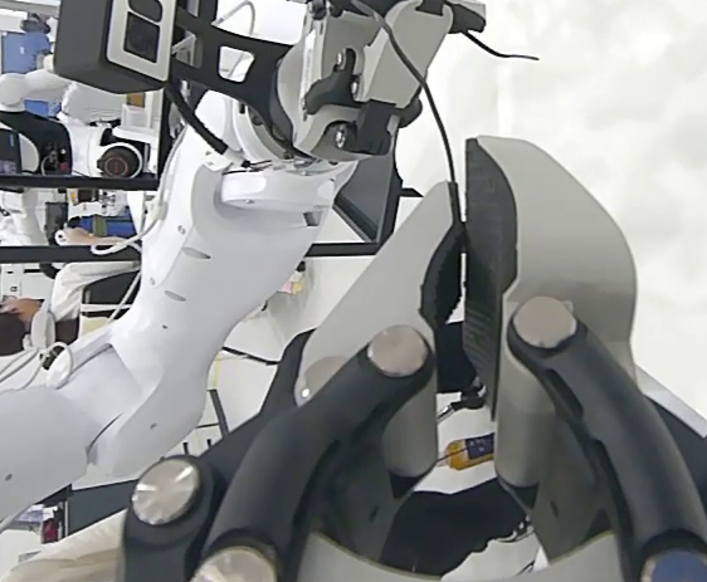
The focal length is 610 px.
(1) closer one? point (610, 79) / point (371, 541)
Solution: point (371, 541)
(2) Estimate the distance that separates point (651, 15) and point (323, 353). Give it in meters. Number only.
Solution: 0.324
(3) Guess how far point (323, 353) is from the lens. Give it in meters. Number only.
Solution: 0.095
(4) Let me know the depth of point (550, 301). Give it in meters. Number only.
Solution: 0.085
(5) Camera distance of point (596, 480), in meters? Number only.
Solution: 0.072
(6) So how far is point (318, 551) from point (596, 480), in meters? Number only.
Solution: 0.032
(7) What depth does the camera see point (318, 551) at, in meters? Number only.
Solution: 0.073
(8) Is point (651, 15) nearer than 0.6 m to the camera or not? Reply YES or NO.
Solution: YES
